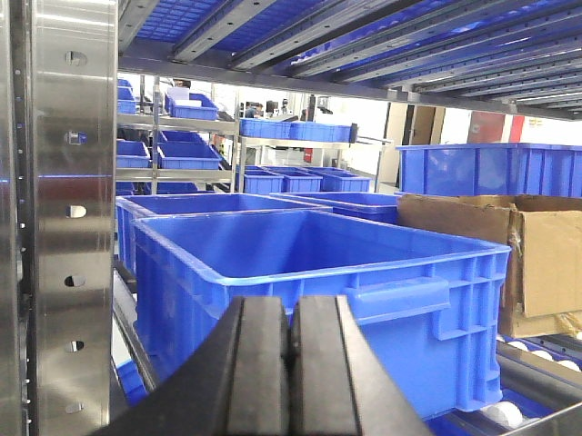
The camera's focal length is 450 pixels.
Question: Which one is more in the foreground, pixel column 490, row 284 or pixel column 128, row 42? Reply in plain English.
Answer: Pixel column 490, row 284 is closer.

Question: what is distance of the large blue bin located at column 318, row 272 to the camera
Roughly is fine. Reply in plain English. (Use "unknown" if it's out of view.)
Answer: 36 cm.

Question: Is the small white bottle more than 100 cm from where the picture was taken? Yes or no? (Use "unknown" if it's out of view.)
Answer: unknown

Question: the depth at pixel column 464, row 77? Roughly is fine. Reply in plain English.
Answer: Approximately 104 cm.

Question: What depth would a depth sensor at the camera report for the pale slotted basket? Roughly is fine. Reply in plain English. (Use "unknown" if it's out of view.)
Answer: unknown

Question: Point to a cardboard box, then give the depth in cm. (Use "unknown" if it's out of view.)
Answer: column 536, row 254, 64 cm

